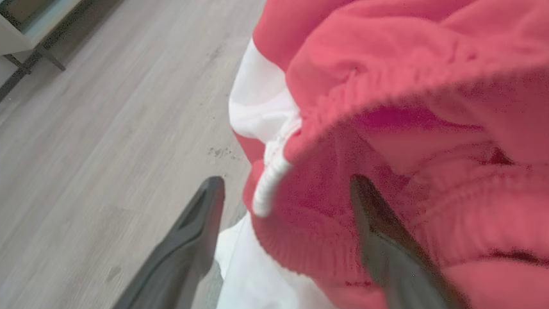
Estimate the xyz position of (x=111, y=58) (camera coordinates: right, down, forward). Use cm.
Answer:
(-66.9, -39.4, 130.8)

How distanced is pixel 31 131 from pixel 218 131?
2.931ft

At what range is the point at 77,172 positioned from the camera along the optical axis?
0.937 meters

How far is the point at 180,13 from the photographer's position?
1.302 metres

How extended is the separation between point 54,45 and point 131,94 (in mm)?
994

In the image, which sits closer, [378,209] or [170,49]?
[378,209]

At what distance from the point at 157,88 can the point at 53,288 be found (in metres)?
0.629

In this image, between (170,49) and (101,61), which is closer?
(170,49)

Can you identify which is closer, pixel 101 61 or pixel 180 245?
pixel 180 245

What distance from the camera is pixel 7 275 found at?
2.607 ft

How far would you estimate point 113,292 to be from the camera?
2.091 ft

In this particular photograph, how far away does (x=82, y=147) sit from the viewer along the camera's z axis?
1.002 meters

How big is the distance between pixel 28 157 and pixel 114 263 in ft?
2.304

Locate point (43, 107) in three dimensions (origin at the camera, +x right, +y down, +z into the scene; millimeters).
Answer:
(-940, -192, 1293)

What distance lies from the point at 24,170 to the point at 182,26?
75.3 cm

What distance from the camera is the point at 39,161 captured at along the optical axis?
1061 mm

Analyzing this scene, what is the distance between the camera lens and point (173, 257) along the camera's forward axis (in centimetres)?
7.2

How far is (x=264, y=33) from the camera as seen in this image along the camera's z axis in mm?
114

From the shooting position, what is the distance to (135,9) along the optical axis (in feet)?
5.026

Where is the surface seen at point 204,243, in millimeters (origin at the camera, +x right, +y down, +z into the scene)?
(-18, 23, 80)

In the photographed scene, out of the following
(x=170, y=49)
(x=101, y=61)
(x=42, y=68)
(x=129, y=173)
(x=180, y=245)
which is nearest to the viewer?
(x=180, y=245)

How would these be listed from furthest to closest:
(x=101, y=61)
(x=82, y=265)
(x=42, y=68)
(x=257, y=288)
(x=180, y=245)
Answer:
(x=42, y=68) → (x=101, y=61) → (x=82, y=265) → (x=257, y=288) → (x=180, y=245)

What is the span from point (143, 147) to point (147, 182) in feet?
0.443
